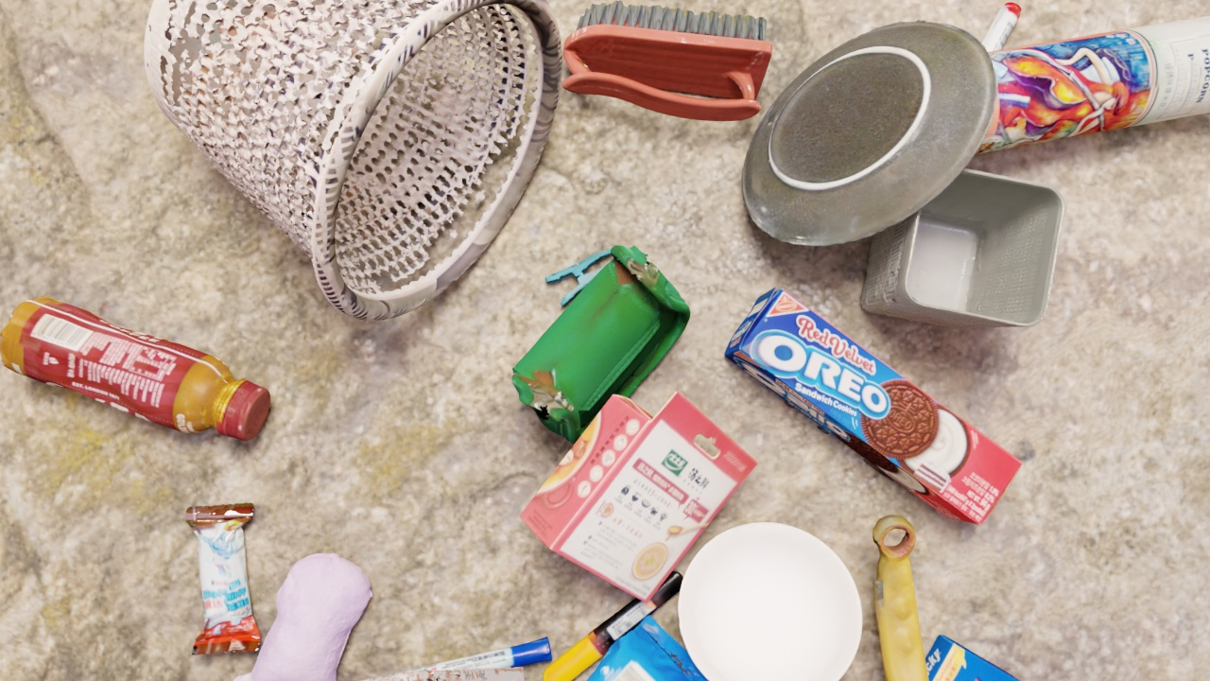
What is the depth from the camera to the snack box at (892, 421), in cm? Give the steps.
Edges: (744, 318), (997, 499)
True size across the view: about 22.0 cm
Size in pixels = sqrt((997 - 744)^2 + (499 - 318)^2) = 311 px
Focal length: about 870 px
Distance from the camera = focal length * true size / size in pixels = 870 * 22.0 / 311 = 61.5 cm
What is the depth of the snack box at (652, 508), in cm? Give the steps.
Edges: (697, 408), (574, 564)
True size across the view: about 13.3 cm
Size in pixels = sqrt((697 - 574)^2 + (564 - 408)^2) = 199 px
Distance from the camera = focal length * true size / size in pixels = 870 * 13.3 / 199 = 58.1 cm
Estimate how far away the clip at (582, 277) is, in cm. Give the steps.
Edges: (555, 282), (609, 248)
True size across the view: about 4.7 cm
Size in pixels = sqrt((609 - 555)^2 + (282 - 248)^2) = 64 px
Distance from the camera = focal length * true size / size in pixels = 870 * 4.7 / 64 = 63.9 cm
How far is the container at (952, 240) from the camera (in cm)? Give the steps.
Edges: (869, 248), (1056, 248)
True size across the view: about 12.6 cm
Size in pixels = 1056 - 869 = 187 px
Distance from the camera = focal length * true size / size in pixels = 870 * 12.6 / 187 = 58.6 cm
